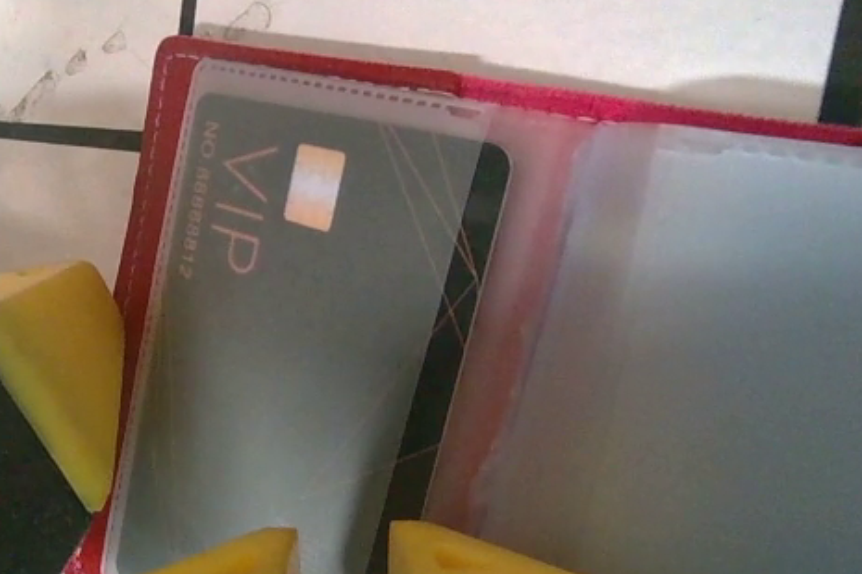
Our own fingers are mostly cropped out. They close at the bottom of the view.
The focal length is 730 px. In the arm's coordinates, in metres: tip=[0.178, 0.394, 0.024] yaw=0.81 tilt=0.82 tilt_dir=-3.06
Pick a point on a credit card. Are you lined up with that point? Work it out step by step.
Credit card: at (293, 400)
Where the gripper would land if lowered vertically: (365, 555)
Offset right in the picture ≈ -0.012 m
Offset up in the picture ≈ 0.021 m
Picture right, in the arm's axes = (cos(yaw), sin(yaw)) = (cos(0.81), sin(0.81)) = (0.689, 0.724)
Picture up, in the arm's axes = (-sin(yaw), cos(yaw)) = (-0.724, 0.689)
Move = offset right × picture right + offset up × picture up = -0.012 × (0.689, 0.724) + 0.021 × (-0.724, 0.689) = (-0.023, 0.006) m
Goal = tip + move = (0.178, 0.394) + (-0.023, 0.006) = (0.155, 0.400) m
Distance to move = √((-0.023)² + 0.006²) = 0.024 m
Lined up (within 0.02 m)? 0.024 ≥ 0.02, so no
